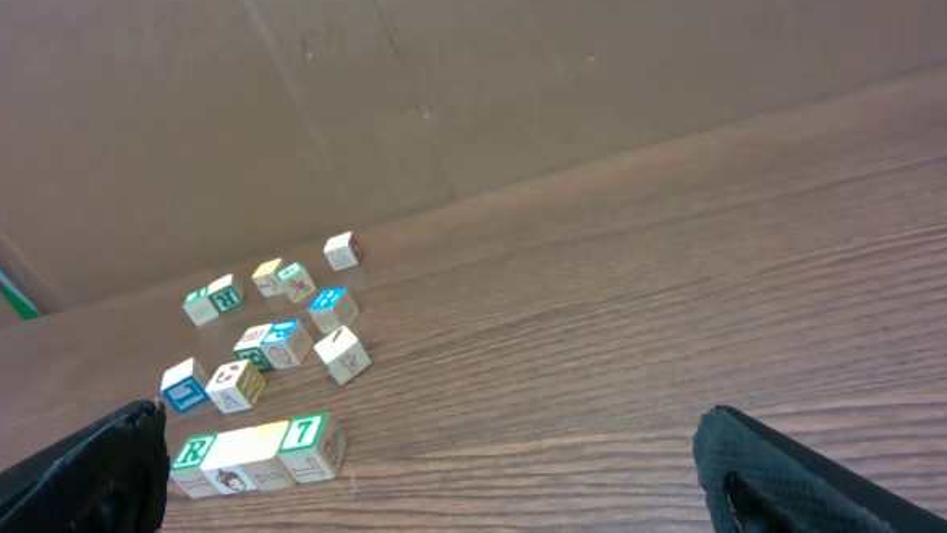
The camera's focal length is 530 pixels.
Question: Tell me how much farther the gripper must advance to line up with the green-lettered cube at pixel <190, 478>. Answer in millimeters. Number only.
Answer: 182

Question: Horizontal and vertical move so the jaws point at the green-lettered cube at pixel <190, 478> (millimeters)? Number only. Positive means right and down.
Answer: [-176, 224]

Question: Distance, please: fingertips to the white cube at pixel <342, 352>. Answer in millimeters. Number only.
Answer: 327

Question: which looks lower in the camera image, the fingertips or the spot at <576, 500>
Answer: the spot at <576, 500>

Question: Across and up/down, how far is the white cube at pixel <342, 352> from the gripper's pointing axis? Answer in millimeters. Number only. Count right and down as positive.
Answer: [-83, 178]

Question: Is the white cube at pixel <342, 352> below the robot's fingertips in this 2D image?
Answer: no

